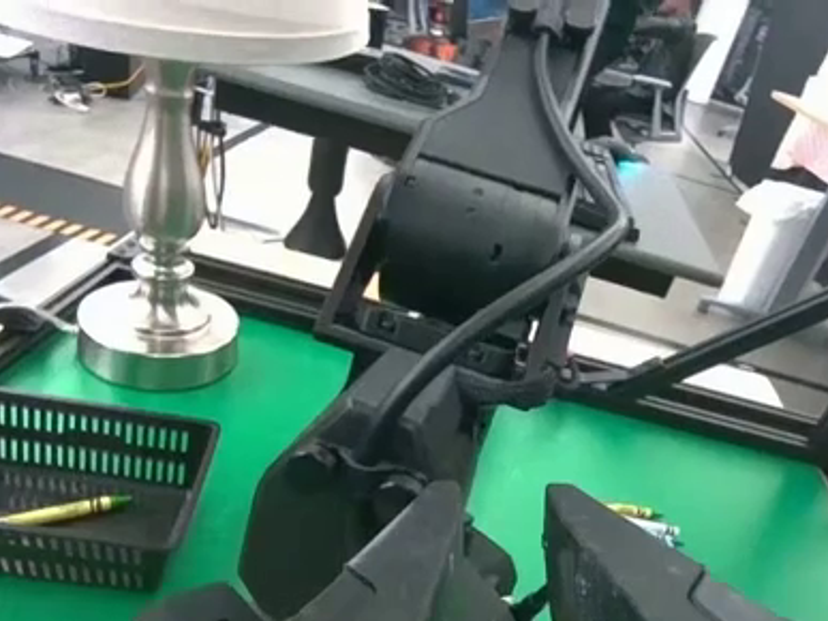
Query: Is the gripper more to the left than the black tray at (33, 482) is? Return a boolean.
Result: False
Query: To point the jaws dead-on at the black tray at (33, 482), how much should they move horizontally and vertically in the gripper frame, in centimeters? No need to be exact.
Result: Go 27 cm to the left and 15 cm down.
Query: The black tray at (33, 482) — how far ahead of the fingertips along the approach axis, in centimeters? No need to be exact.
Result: 29 cm more.
